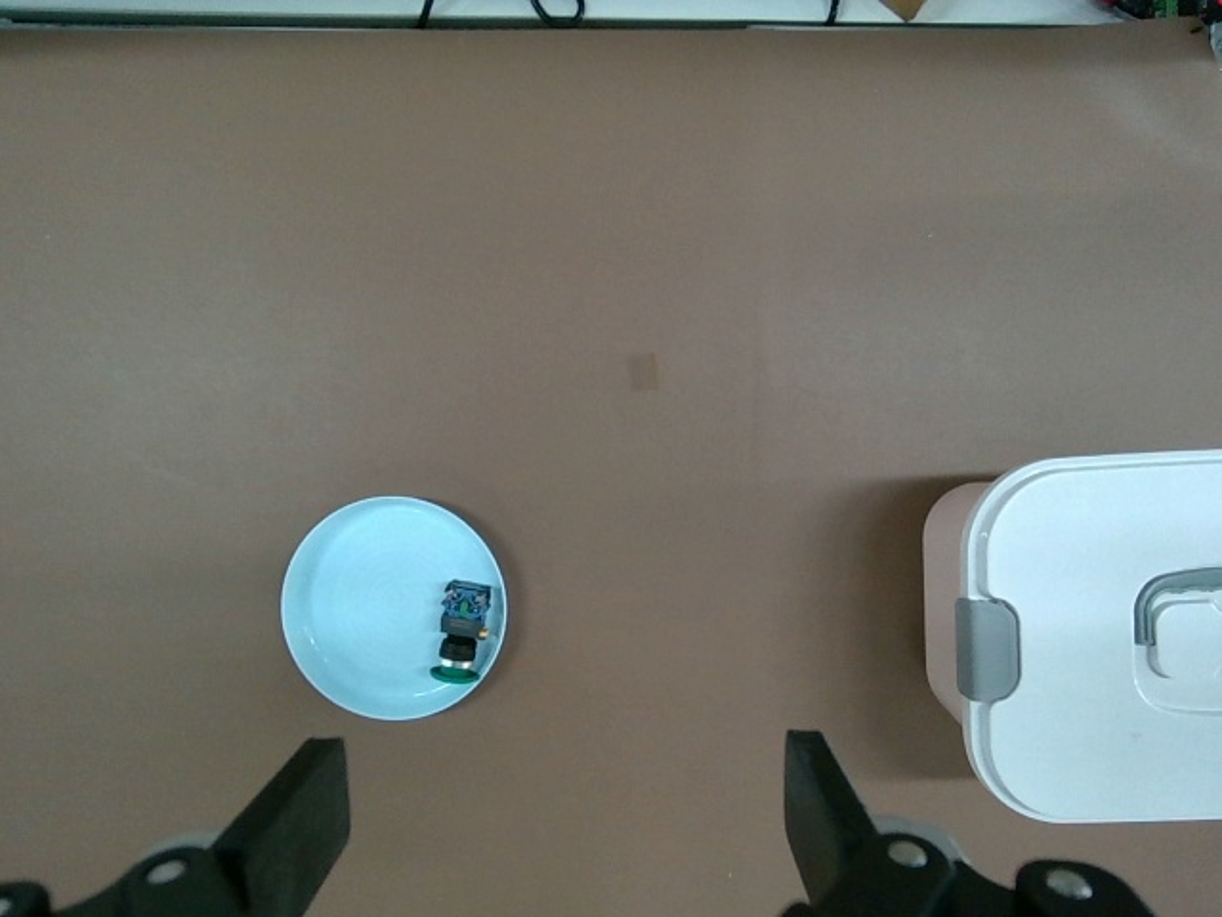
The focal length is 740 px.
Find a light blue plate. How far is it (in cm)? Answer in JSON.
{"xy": [367, 577], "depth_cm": 61.6}
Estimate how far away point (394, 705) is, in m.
0.61
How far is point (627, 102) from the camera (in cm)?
60.5
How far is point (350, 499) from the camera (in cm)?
61.5
